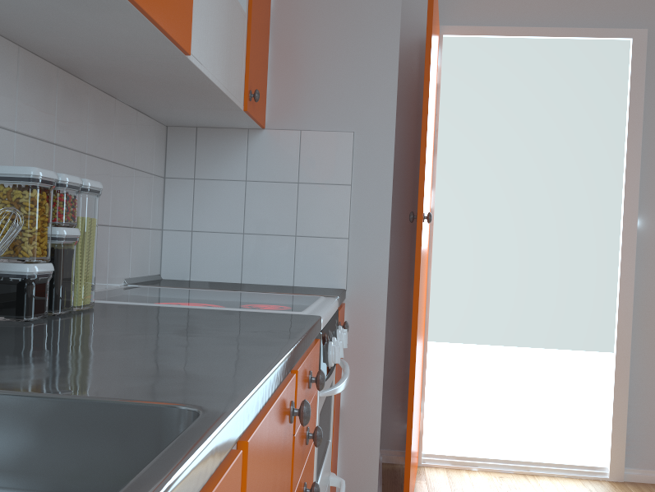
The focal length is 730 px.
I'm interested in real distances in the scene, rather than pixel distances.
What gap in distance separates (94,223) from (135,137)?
88 centimetres

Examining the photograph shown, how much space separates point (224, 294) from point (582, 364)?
13.4 meters

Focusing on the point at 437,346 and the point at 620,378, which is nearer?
the point at 620,378

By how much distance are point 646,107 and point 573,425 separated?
6.58m

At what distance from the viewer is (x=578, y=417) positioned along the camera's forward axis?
9.56 metres

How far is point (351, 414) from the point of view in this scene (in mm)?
2553

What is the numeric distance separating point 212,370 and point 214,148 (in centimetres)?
182

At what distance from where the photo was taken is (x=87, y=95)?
1.91m

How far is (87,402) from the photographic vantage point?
0.68 m

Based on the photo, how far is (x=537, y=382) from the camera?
473 inches

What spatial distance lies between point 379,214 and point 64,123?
3.75 ft

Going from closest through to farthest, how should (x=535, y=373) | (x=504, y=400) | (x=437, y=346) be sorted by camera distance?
(x=504, y=400) → (x=535, y=373) → (x=437, y=346)

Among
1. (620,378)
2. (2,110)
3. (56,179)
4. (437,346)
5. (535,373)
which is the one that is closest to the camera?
(56,179)

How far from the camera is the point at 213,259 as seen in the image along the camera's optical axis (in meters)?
2.58

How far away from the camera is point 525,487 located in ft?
10.5

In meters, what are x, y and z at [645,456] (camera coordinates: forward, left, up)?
(3.36, -1.46, -0.96)

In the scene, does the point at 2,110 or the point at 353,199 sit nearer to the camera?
the point at 2,110

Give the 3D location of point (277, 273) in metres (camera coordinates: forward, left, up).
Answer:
(2.57, 0.18, -0.10)

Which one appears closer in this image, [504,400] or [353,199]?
[353,199]

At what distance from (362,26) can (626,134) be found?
1495 millimetres

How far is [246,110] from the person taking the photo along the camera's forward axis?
87.8 inches

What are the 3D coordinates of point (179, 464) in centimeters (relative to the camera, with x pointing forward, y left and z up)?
(50, 10, -15)

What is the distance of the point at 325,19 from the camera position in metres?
2.56
